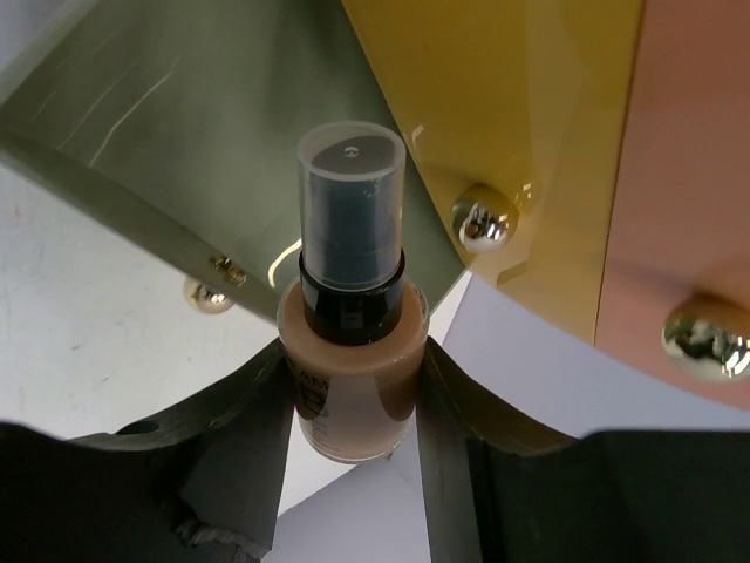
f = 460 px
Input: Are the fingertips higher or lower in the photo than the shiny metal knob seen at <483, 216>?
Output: Lower.
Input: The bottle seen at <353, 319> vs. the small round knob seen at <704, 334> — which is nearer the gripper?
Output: The bottle.
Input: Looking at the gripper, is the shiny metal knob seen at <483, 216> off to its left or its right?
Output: Right.
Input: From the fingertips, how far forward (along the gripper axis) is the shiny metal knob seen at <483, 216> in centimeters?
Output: 2.9 cm.
